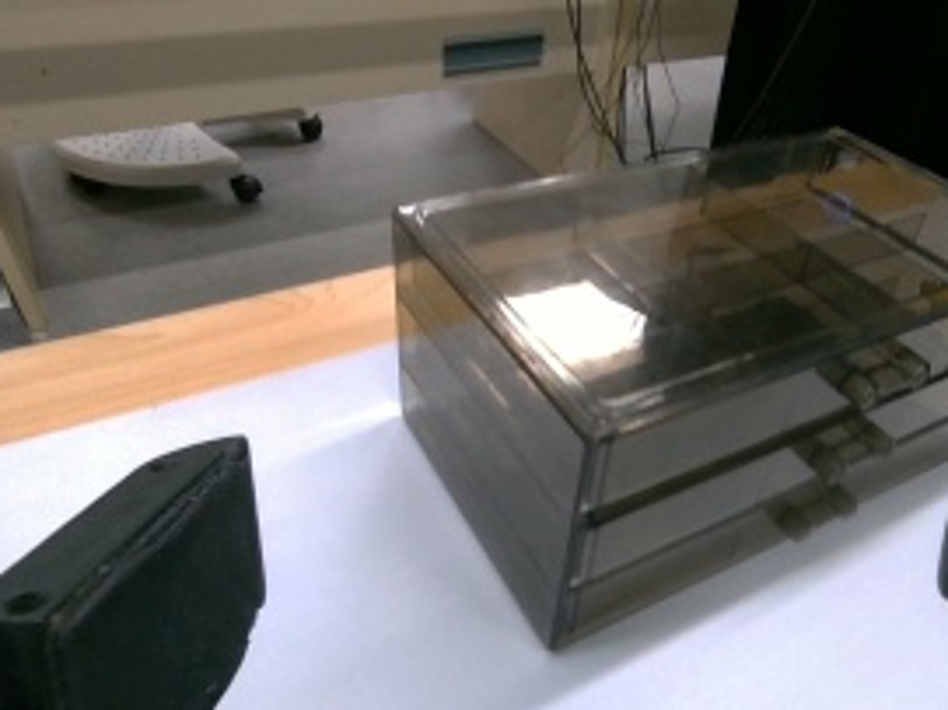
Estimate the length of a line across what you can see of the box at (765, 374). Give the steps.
Physical size ≈ 15.8 cm
Opposite edges: (672, 166), (831, 520)
Size in the image = √((831 - 672)² + (520 - 166)²) = 388 px
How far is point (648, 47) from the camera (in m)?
1.512
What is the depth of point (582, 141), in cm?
164.3
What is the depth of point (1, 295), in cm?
121.6
